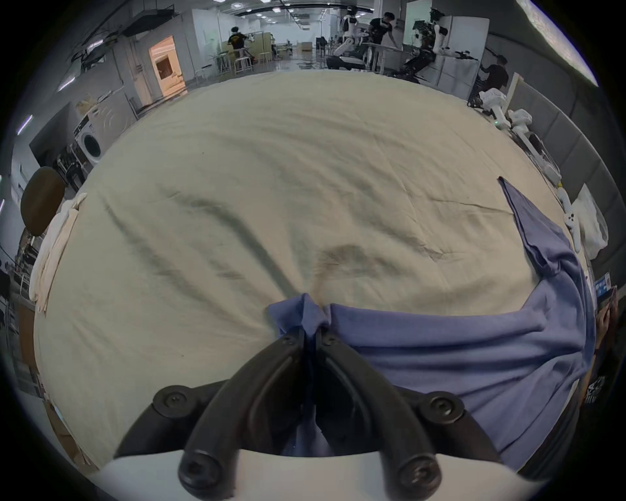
Seen from the camera, pixel column 271, row 153 lies at a depth of 6.6 in.
Of the two, pixel column 297, row 237 and pixel column 411, row 100, the farther is pixel column 411, row 100.
The range from the camera to pixel column 156, row 250 is 4.6 in.
Between pixel column 190, row 222 and pixel column 424, row 202, the distance is 7.8 in.
Of pixel column 233, row 321 and pixel column 424, row 202, the lower depth value goes to pixel column 233, row 321.
A straight line from pixel column 156, row 250 to pixel column 297, row 237 would be 4.6 in long.
